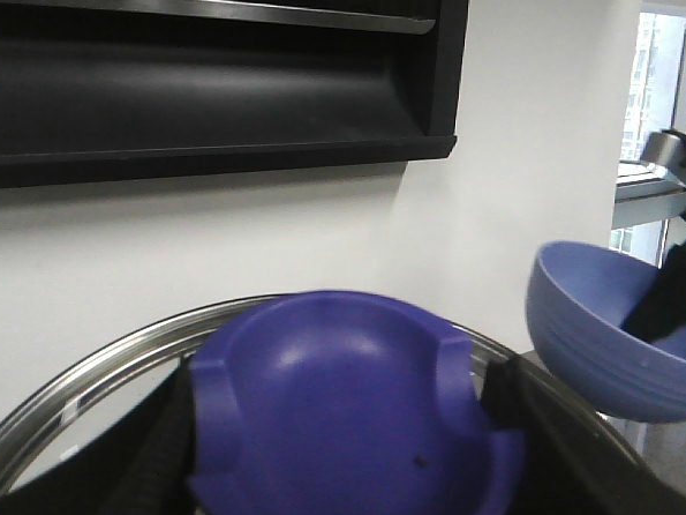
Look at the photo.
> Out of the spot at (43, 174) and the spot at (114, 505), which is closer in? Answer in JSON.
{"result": "spot at (114, 505)"}
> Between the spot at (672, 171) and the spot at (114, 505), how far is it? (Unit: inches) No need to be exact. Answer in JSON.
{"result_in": 16}
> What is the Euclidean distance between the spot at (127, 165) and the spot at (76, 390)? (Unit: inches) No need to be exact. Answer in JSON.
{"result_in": 12}
